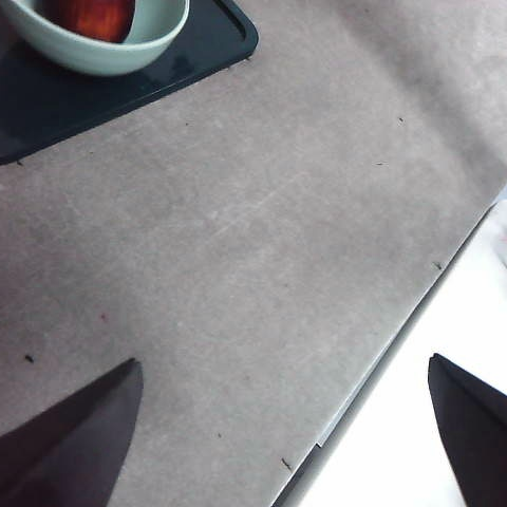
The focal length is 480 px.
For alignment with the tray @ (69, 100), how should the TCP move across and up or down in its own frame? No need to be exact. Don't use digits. Left by fifteen centimetres and up by five centimetres
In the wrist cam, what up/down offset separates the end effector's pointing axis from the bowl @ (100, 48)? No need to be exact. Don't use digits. Up by nine centimetres
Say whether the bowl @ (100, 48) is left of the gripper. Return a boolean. True
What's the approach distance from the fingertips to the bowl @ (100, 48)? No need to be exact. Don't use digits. Twenty-one centimetres
